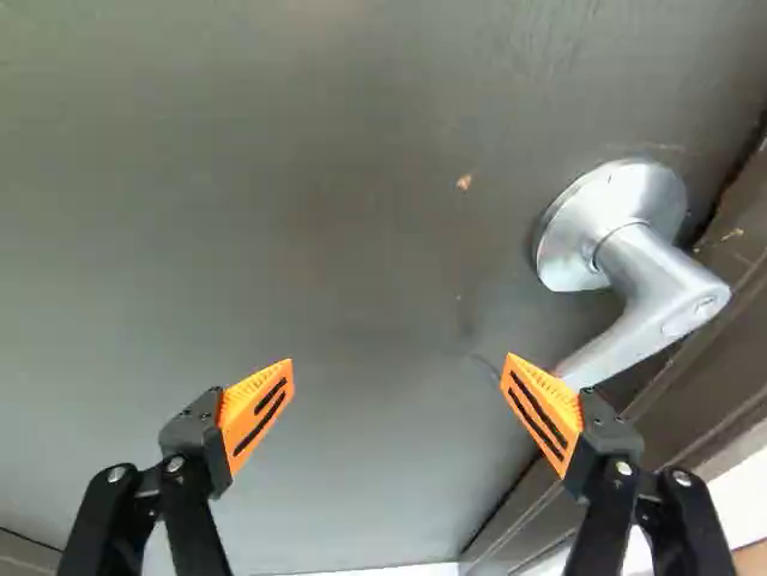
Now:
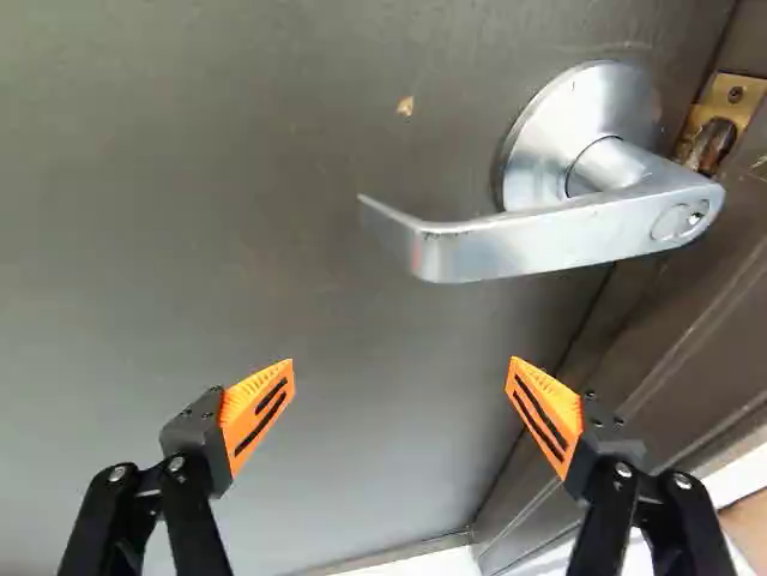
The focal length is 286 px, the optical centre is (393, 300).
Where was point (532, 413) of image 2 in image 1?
[530, 411]
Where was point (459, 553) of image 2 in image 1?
[447, 567]
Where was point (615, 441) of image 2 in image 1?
on the gripper
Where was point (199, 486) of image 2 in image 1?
on the gripper
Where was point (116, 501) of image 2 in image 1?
on the gripper
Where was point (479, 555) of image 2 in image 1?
[466, 570]
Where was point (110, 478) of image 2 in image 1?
on the gripper
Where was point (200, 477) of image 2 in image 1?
on the gripper
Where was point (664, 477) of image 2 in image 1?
on the gripper
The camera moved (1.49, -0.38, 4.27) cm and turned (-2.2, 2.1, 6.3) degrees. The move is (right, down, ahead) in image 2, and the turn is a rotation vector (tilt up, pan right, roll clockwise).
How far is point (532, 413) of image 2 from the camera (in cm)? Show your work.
Match in image 1: (530, 411)
Lens distortion: small
Corrected for the turn = (530, 411) rotated by (2.2, -2.1, -6.3) degrees = (526, 382)
Disparity in y = 382 - 413 = -31 px
Pixels from centre = 382 - 300 = 82 px
Depth = (focal length * move down - pixels from centre * move ahead) / disparity = (286 * (-0.38) - 82 * 4.27) / (-31) = (-108.68 - 350.14) / (-31) = -458.82 / (-31) = 14.8 cm
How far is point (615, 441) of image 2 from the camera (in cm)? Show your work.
Match in image 1: it moves with the camera, so can't triangulate
Depth by eye: about 11.2 cm
